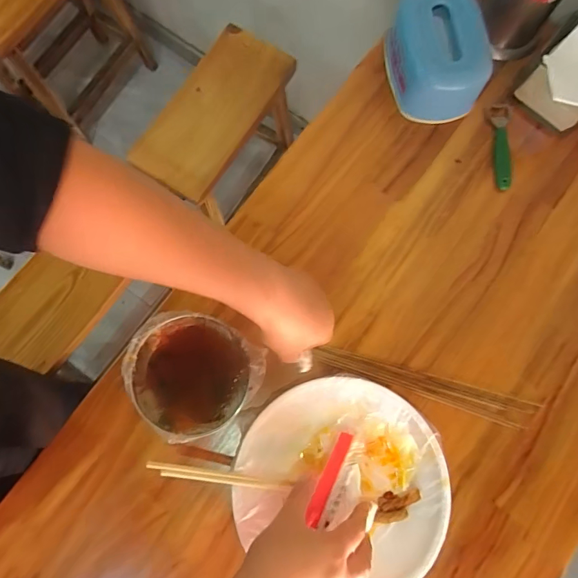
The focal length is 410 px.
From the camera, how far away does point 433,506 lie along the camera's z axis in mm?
478

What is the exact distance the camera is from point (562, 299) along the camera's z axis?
1.856ft

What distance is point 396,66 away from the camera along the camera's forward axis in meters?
0.593

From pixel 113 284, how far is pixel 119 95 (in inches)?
37.84

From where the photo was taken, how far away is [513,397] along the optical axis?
53.6cm

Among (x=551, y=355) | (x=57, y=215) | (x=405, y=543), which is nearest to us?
(x=57, y=215)

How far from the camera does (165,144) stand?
951 millimetres

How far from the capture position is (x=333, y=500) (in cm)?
43.9

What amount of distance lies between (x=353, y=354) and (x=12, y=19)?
1181 mm

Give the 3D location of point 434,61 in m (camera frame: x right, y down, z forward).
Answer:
(0.199, -0.311, 0.561)

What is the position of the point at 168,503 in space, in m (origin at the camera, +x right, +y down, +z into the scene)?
(-0.147, 0.263, 0.502)

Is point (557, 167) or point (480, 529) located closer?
point (480, 529)

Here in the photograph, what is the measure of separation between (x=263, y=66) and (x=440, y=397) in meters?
0.826

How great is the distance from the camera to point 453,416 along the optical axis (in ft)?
1.740

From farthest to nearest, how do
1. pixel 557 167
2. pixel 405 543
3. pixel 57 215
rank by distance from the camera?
pixel 557 167 → pixel 405 543 → pixel 57 215

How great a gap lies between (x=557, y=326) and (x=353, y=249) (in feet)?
0.971

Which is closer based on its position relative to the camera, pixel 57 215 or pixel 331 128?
pixel 57 215

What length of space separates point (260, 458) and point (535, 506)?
34.8cm

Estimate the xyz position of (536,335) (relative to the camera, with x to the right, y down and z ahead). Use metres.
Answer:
(0.336, 0.063, 0.556)

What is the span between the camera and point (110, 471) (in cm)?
51.1

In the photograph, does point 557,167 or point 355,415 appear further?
point 557,167

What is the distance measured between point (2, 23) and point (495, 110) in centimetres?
117.1

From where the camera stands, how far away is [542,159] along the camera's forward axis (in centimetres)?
61.2
